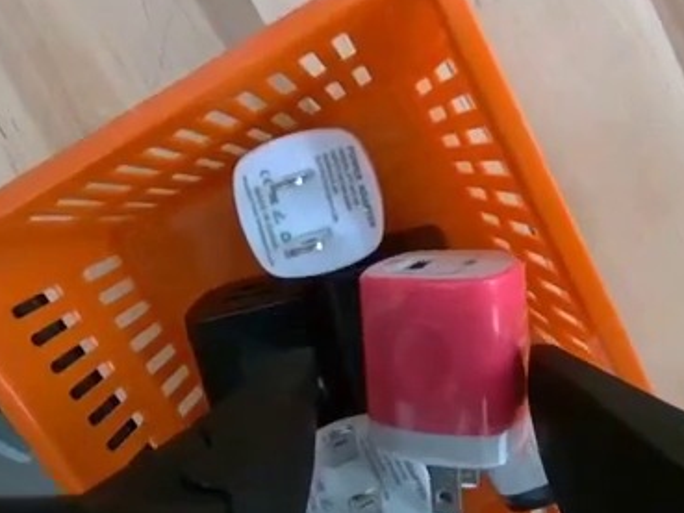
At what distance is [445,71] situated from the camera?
12.7 centimetres

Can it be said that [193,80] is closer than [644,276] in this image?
Yes

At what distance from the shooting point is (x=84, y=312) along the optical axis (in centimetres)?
14.8

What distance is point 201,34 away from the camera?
0.536ft

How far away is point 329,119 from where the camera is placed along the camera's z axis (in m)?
0.157

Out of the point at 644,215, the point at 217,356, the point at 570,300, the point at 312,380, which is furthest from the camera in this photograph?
the point at 644,215

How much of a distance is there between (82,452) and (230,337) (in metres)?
0.038

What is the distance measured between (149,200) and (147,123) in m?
0.047

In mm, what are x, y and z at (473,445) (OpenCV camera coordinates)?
(22, 32, 98)

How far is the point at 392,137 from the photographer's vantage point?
0.159 m

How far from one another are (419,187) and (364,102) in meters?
0.027

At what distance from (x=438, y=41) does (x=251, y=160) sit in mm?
45

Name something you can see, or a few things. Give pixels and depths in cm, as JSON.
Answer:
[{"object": "red charger block", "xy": [443, 354], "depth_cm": 9.9}, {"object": "orange tray", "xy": [13, 265], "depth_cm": 13.3}]

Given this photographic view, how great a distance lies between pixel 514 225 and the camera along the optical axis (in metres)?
0.128

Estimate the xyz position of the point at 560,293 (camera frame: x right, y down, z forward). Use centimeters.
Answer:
(4.5, 0.8, 12.0)

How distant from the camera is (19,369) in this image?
0.409 feet

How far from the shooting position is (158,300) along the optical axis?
0.173 m

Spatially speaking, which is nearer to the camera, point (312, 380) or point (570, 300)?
point (312, 380)
